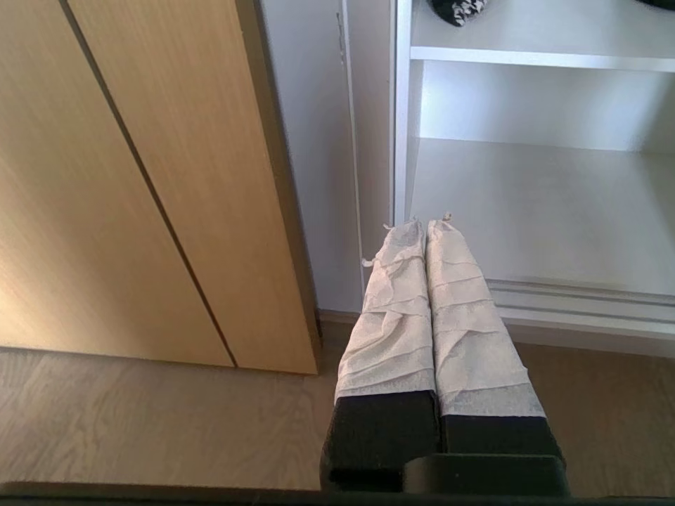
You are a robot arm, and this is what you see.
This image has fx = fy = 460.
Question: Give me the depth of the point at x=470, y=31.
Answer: 64.6 cm

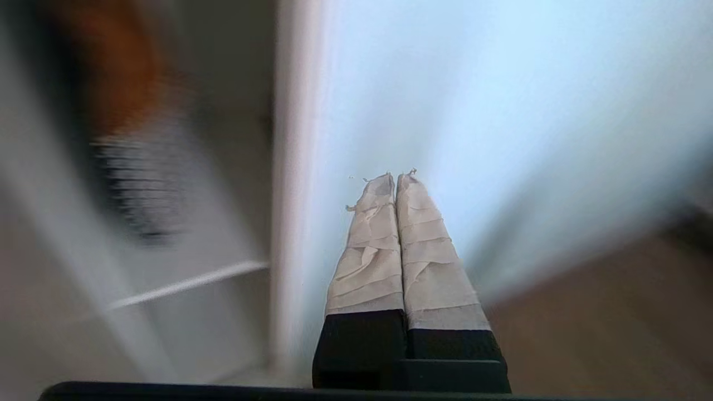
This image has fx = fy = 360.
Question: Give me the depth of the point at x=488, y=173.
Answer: 59.7 cm

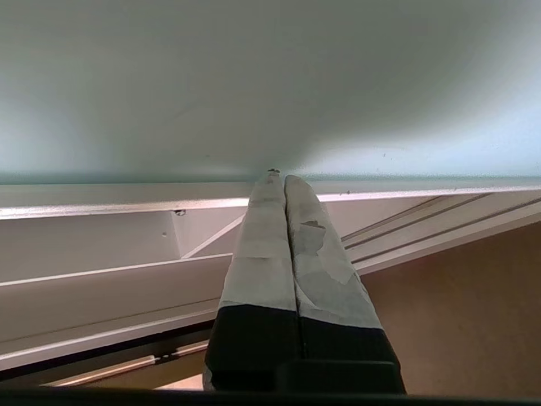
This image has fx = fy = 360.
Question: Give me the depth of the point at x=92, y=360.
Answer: 70.9 cm

